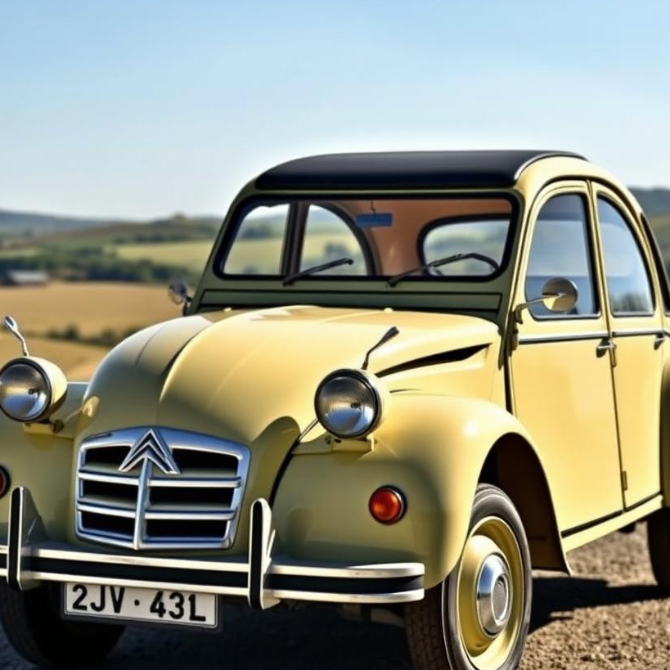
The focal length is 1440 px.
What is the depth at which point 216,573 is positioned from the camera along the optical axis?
5.31 m

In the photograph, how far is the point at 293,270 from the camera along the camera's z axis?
25.1ft

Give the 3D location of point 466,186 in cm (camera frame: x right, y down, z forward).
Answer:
(63, -70, 686)

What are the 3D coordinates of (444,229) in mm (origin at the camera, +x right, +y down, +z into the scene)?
(581, -560, 7660)

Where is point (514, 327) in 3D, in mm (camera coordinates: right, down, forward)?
(802, -33, 6430)

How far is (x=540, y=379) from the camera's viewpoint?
21.5ft

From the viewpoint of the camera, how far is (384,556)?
17.3ft

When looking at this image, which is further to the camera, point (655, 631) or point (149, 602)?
point (655, 631)

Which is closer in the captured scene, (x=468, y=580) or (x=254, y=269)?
(x=468, y=580)

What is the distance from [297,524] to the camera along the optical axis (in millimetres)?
5366

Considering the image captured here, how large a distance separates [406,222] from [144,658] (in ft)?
8.46

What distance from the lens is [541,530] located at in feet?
20.7

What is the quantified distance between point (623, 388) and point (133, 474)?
2923mm

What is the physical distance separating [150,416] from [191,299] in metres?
1.80

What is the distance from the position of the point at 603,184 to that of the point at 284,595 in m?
3.41

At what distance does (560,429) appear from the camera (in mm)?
6660

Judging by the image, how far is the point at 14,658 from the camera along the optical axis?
6775mm

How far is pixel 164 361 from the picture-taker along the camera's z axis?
584cm

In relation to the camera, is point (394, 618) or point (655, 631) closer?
point (394, 618)

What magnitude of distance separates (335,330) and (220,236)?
1.49m

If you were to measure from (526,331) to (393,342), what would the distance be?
879mm
